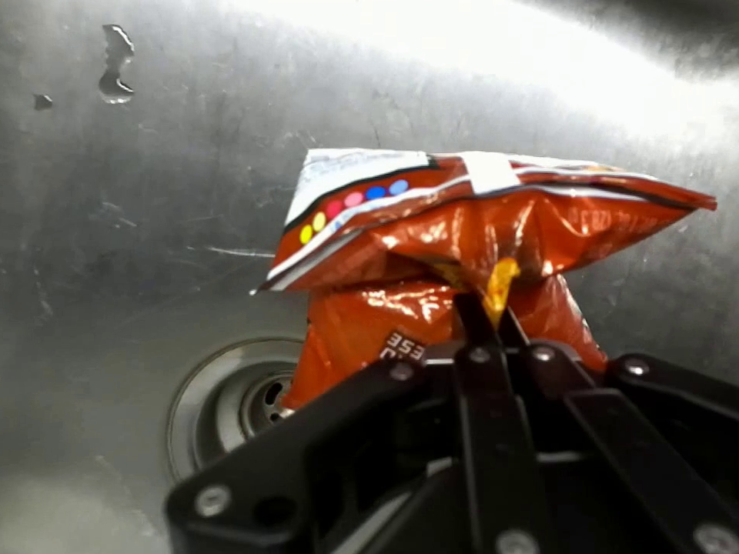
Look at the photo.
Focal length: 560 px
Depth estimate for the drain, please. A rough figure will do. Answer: 11 inches
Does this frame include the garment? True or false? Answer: false
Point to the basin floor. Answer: (73,201)
